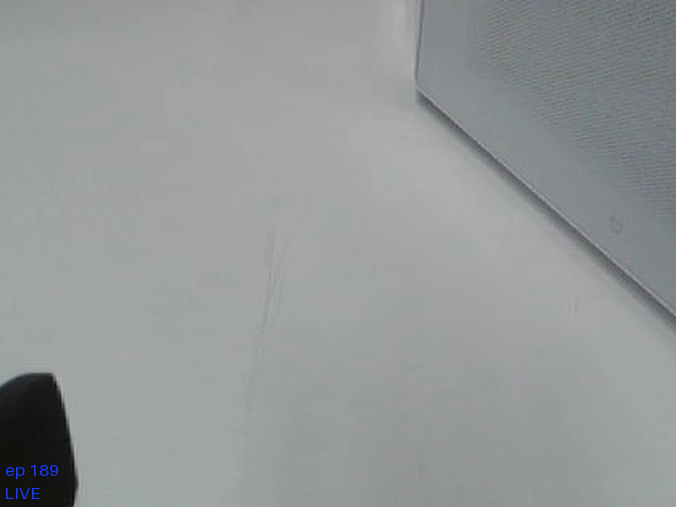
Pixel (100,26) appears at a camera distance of 59 cm.
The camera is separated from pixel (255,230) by 47 cm.
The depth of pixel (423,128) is 52 cm.
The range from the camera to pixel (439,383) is 40 cm.
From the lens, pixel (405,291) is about 44 cm away.
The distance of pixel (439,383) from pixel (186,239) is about 17 cm.
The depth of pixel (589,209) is 43 cm.
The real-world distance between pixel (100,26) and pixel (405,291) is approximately 32 cm.
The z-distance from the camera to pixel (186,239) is 46 cm.
